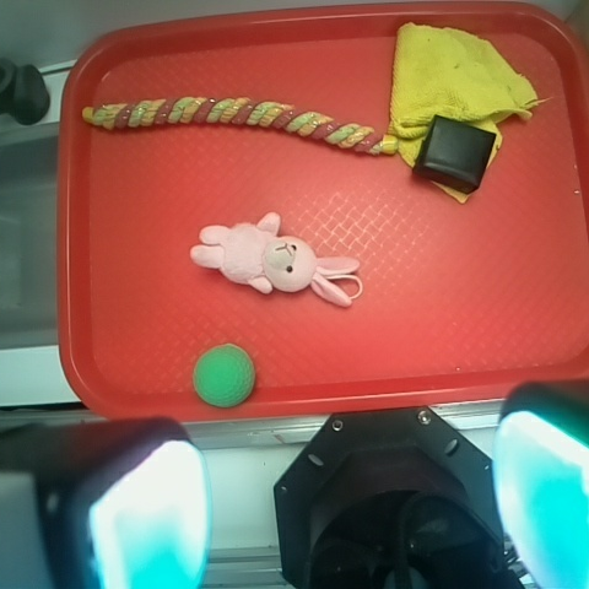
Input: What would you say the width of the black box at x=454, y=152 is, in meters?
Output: About 0.047 m
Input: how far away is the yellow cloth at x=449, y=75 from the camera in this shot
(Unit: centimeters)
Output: About 28.6 cm
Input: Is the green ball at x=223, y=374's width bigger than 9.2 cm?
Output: No
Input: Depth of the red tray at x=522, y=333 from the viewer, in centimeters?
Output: About 29.3 cm
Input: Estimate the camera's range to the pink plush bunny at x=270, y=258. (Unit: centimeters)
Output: About 26.5 cm
